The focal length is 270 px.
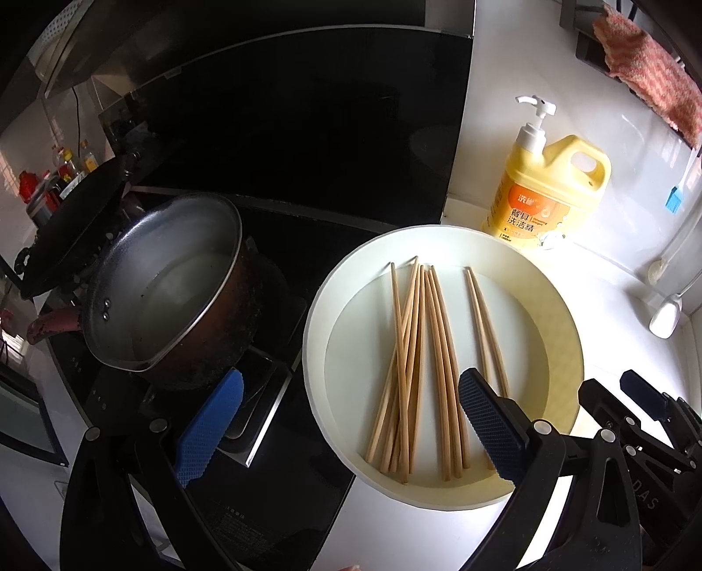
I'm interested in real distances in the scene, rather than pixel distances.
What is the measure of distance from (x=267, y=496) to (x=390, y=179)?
402 millimetres

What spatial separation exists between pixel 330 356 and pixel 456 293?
16.5 cm

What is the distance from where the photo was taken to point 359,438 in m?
0.224

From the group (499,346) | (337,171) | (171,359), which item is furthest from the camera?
(337,171)

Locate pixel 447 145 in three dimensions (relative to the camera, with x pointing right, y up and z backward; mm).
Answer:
(110, 170, -260)

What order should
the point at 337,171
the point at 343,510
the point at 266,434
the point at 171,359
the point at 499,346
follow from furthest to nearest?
the point at 337,171 → the point at 499,346 → the point at 266,434 → the point at 343,510 → the point at 171,359

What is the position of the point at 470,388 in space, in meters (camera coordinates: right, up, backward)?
(0.050, -0.039, -0.100)

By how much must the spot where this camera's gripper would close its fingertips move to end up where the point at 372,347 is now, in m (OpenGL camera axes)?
(0.022, -0.021, -0.145)

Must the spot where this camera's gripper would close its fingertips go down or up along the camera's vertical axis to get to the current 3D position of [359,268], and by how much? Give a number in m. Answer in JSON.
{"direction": "up", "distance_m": 0.063}

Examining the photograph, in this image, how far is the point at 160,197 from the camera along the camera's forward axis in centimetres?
54.0

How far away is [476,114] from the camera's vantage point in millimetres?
274

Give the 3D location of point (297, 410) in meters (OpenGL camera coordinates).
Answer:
(-0.056, -0.121, -0.260)

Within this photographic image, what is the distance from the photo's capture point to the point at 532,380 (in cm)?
24.2

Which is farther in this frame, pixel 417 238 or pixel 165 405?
pixel 417 238

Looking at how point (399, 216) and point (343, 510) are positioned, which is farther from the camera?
point (399, 216)

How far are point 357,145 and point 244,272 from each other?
8.53 inches

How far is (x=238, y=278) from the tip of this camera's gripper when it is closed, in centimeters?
11.8

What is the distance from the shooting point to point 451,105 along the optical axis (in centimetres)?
21.9

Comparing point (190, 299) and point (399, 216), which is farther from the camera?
point (399, 216)

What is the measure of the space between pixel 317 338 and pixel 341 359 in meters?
0.038

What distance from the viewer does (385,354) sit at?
271 millimetres

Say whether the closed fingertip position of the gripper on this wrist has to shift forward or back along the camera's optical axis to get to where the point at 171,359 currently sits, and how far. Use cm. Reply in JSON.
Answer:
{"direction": "forward", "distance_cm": 2.5}

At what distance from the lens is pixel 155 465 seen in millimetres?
49

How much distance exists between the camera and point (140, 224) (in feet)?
0.774

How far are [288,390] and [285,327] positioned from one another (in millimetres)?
72

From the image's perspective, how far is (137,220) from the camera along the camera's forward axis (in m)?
0.233

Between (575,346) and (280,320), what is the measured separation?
33.4cm
